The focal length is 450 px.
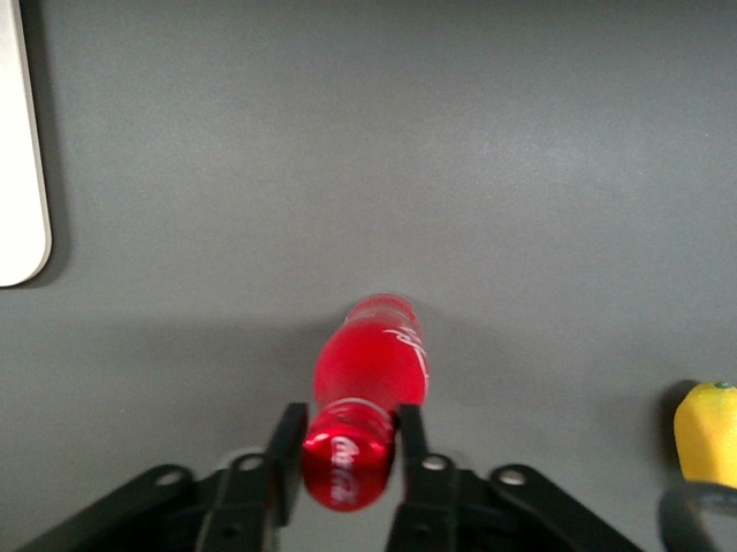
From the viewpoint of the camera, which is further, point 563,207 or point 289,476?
point 563,207

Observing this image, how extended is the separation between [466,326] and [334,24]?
0.220 meters

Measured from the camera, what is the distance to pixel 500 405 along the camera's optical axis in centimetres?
30.8

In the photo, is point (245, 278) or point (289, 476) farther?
point (245, 278)

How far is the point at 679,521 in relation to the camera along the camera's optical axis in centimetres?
29.9

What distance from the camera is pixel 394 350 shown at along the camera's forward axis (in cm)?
18.0

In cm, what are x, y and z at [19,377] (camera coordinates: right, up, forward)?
(-26.4, -7.6, 32.6)

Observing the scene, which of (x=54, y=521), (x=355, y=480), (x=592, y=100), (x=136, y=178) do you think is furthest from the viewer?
(x=54, y=521)

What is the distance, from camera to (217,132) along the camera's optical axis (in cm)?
30.1

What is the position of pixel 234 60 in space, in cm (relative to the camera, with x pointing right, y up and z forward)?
(-9.4, 14.5, 29.6)

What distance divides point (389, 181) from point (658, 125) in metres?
0.178

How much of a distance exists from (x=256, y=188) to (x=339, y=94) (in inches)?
3.30

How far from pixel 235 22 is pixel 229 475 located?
294mm

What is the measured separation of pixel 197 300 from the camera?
313mm

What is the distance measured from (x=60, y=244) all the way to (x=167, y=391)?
0.131 m

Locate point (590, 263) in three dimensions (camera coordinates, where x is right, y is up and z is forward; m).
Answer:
(0.144, 0.008, 0.296)

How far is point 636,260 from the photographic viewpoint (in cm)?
29.4

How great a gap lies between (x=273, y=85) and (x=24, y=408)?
300 mm

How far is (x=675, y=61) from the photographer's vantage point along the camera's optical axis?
28.1cm

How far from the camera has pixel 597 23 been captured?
282mm

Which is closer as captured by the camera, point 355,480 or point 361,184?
point 355,480

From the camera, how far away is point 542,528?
0.085 meters

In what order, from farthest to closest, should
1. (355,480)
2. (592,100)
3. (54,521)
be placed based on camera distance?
(54,521) → (592,100) → (355,480)
